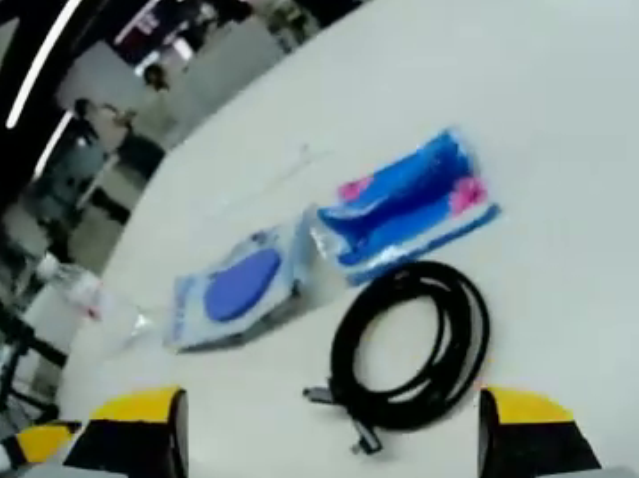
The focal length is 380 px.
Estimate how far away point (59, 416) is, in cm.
53.4
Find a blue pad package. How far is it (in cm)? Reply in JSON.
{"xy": [422, 199], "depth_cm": 28.0}
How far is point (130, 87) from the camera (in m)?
4.31
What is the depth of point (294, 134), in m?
0.56
